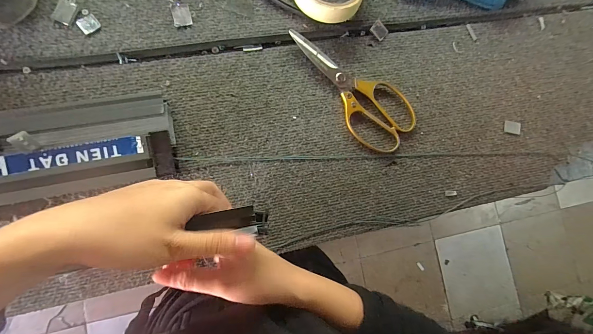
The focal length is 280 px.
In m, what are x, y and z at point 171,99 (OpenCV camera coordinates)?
(-0.147, -0.079, 0.333)

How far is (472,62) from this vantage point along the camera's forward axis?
39.6 centimetres

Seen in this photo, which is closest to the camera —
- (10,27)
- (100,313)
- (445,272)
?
(10,27)

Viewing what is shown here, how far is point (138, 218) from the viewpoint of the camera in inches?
7.24

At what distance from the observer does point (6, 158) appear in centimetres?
28.1

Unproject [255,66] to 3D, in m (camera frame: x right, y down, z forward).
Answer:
(-0.051, -0.125, 0.353)

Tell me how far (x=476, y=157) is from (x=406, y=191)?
0.116 m

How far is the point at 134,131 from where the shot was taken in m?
0.302

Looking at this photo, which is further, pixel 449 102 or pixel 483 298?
pixel 483 298

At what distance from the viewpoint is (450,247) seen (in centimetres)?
148.2

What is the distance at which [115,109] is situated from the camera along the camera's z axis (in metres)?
0.304

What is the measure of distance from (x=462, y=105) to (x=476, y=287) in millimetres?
1515

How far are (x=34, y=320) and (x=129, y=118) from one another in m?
1.428

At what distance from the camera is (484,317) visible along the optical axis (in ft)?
4.893

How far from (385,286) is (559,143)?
1.179 m

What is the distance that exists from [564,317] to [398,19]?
1.860 meters

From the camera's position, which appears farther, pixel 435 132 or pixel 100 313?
pixel 100 313

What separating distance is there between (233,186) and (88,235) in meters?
0.181

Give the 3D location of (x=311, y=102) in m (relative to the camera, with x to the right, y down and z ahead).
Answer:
(0.019, -0.083, 0.361)

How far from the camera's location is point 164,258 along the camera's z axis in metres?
0.193

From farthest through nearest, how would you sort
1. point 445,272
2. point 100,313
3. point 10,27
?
point 445,272 → point 100,313 → point 10,27

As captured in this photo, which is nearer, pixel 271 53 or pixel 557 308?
pixel 271 53

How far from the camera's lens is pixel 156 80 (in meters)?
0.333
